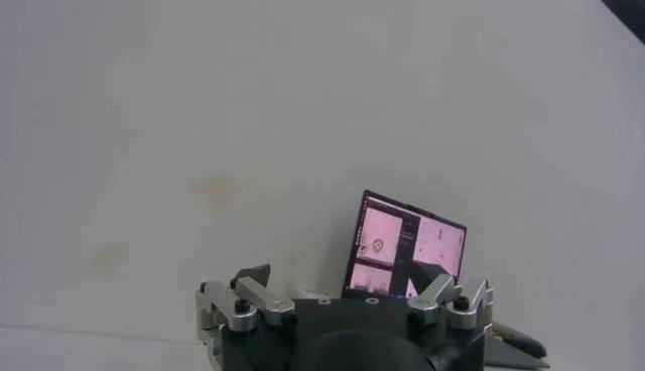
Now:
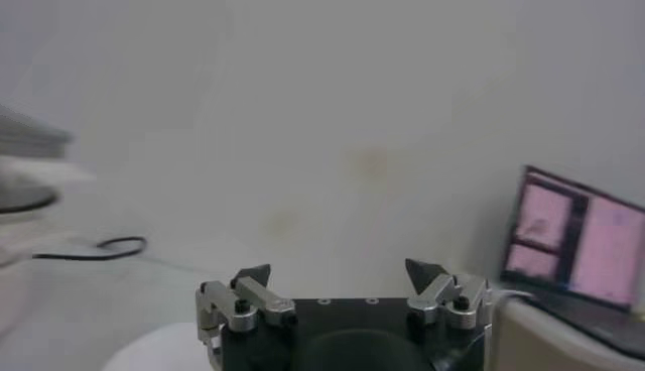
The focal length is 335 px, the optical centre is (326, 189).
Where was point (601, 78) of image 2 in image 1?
[426, 115]
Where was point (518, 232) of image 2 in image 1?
[359, 252]
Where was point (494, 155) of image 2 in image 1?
[341, 180]
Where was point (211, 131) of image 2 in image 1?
[14, 151]
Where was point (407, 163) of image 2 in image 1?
[257, 188]
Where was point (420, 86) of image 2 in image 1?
[269, 113]
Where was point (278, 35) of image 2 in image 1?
[109, 49]
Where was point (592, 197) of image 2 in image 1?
[419, 217]
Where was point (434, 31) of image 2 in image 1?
[282, 62]
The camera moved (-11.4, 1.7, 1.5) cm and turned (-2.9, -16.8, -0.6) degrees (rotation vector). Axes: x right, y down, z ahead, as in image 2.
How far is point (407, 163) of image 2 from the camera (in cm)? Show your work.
Match in image 1: (257, 188)
Lens distortion: small
Corrected for the turn = (257, 188) rotated by (2.9, 16.8, 0.6) degrees = (356, 171)
Shift in x = 356 - 407 = -51 px
Pixels from centre = 356 - 326 = 30 px
Depth = (focal length * move right - pixels from centre * move ahead) / shift = (335 * (-11.4) - 30 * 1.5) / (-51) = (-3819 - 45) / (-51) = -3864 / (-51) = 75.8 cm
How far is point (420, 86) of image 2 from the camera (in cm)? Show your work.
Match in image 1: (269, 113)
Lens distortion: small
Corrected for the turn = (269, 113) rotated by (2.9, 16.8, 0.6) degrees = (369, 95)
Shift in x = 369 - 420 = -51 px
Pixels from centre = 369 - 326 = 43 px
Depth = (focal length * move right - pixels from centre * move ahead) / shift = (335 * (-11.4) - 43 * 1.5) / (-51) = (-3819 - 64.5) / (-51) = -3883.5 / (-51) = 76.1 cm
